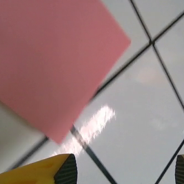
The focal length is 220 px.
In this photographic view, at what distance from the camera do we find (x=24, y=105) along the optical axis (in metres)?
0.131

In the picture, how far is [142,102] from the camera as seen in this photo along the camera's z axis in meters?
0.180

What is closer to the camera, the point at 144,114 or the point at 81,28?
the point at 81,28

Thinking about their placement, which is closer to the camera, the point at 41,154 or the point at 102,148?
the point at 41,154

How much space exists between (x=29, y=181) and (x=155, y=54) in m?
0.150

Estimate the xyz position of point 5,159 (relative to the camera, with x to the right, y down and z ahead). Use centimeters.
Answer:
(-4.6, 3.6, 12.6)

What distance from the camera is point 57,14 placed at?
0.462ft

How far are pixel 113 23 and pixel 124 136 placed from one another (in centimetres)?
8.7

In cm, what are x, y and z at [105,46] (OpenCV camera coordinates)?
(1.0, -3.3, 16.0)

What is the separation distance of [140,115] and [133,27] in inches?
2.85

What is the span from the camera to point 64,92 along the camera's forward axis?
0.143m

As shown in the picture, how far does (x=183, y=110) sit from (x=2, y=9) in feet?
0.571

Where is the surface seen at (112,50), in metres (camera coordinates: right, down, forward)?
(0.016, -0.031, 0.163)

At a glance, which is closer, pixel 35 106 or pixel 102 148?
pixel 35 106

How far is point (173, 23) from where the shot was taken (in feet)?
0.661

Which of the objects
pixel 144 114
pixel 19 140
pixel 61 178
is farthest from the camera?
pixel 144 114

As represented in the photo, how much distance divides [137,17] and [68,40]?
0.068 metres

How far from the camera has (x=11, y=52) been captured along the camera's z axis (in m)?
0.127

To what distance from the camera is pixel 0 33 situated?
12.4cm

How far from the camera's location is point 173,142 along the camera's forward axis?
0.200m

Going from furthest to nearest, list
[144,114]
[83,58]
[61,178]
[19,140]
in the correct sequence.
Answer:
[144,114] > [83,58] > [19,140] > [61,178]

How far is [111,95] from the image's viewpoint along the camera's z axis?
0.535ft

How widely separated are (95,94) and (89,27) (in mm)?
47
